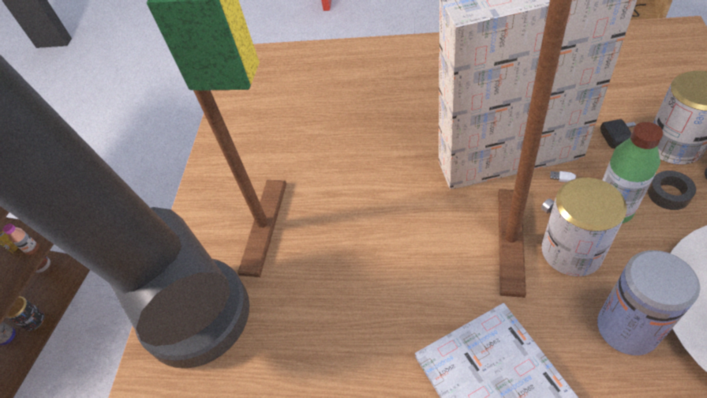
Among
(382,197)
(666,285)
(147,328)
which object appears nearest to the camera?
(666,285)

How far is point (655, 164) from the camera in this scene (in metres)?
0.61

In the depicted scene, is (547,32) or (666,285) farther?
(666,285)

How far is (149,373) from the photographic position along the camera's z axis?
0.65 meters

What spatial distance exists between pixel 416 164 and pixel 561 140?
20.5cm

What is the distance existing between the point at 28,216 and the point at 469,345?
46.0cm

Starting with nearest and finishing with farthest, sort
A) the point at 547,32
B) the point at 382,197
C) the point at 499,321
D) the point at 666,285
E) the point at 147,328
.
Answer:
1. the point at 547,32
2. the point at 666,285
3. the point at 147,328
4. the point at 499,321
5. the point at 382,197

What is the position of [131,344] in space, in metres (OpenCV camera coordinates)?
(-0.282, 0.185, 0.674)

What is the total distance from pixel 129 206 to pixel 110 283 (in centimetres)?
9.7

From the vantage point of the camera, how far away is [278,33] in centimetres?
261.2

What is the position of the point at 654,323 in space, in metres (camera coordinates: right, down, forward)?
(0.295, 0.122, 0.520)

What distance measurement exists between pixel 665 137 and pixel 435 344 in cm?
42.2

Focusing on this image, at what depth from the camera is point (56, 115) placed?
1.348 feet

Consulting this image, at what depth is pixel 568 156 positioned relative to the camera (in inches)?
29.67

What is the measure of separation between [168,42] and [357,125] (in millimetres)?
434

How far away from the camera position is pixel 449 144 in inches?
27.43

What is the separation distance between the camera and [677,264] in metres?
0.52

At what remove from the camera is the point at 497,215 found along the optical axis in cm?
72.4

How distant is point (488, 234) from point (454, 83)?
217 mm

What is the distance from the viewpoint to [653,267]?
520mm

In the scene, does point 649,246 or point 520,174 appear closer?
point 520,174

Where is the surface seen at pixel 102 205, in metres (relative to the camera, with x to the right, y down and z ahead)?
(-0.213, 0.006, 0.450)
